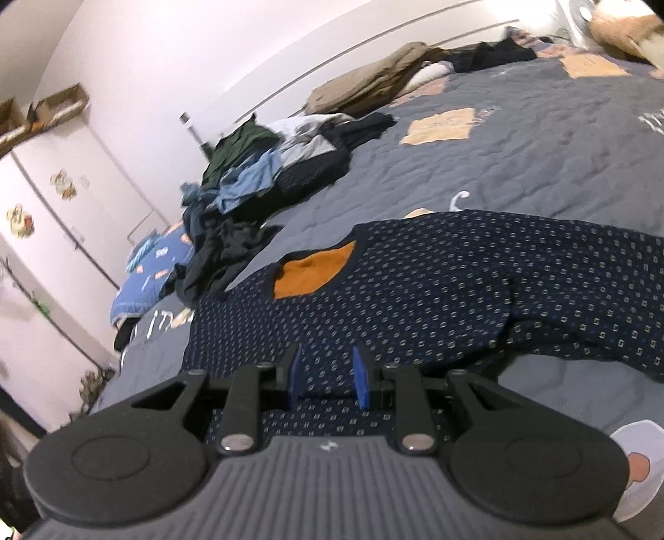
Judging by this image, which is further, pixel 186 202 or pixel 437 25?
pixel 437 25

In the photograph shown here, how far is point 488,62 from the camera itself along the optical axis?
83.9 centimetres

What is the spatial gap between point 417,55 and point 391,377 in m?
1.44

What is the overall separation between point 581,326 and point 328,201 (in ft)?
1.82

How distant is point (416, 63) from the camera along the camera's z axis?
3.492 feet

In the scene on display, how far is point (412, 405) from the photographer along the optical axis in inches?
2.78

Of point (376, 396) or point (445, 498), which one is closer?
point (445, 498)

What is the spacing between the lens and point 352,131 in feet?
2.80

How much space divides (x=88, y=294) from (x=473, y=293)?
2.17m

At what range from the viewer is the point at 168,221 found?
2.33m

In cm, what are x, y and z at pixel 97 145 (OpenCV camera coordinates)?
(-187.8, -108.8, 183.3)

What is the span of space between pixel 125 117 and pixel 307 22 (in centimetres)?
150.4

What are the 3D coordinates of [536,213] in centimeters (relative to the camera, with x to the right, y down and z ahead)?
(24.0, -7.6, 29.3)

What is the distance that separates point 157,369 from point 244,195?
0.47 metres

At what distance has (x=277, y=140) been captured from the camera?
35.38 inches

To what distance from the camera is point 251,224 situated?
71.1cm

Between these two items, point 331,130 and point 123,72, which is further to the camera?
point 123,72

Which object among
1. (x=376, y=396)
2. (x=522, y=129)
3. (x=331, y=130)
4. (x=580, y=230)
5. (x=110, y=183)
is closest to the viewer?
(x=376, y=396)

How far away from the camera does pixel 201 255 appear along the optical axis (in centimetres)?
63.4

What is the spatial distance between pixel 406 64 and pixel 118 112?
204.7cm

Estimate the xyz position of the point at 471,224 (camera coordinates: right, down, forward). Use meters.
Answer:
(0.157, -0.060, 0.311)

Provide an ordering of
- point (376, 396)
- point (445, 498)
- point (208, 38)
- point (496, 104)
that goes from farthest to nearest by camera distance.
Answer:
1. point (208, 38)
2. point (496, 104)
3. point (376, 396)
4. point (445, 498)

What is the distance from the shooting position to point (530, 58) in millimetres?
743
